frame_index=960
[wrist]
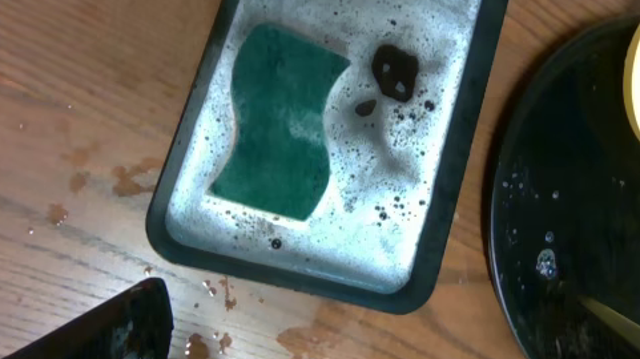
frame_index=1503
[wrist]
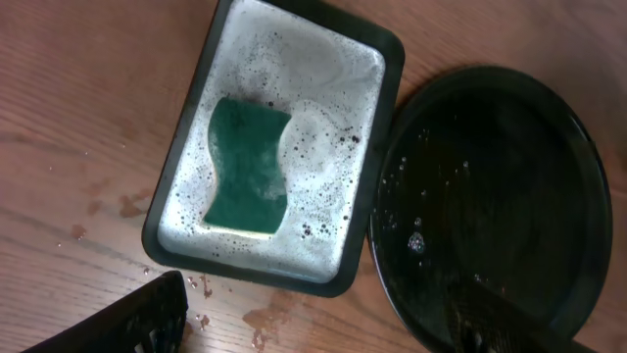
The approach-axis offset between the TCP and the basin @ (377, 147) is 25.0 cm.
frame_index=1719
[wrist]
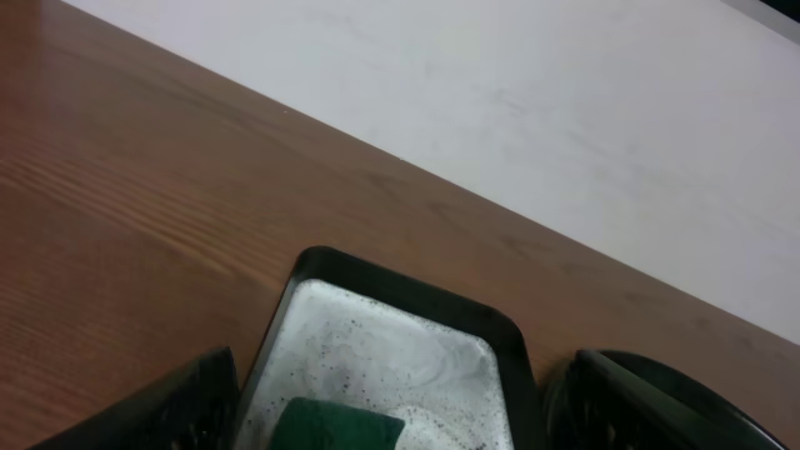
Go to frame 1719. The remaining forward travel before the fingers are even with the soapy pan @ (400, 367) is 14.2 cm.
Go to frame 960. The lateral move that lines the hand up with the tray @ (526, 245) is 13.8 cm right.
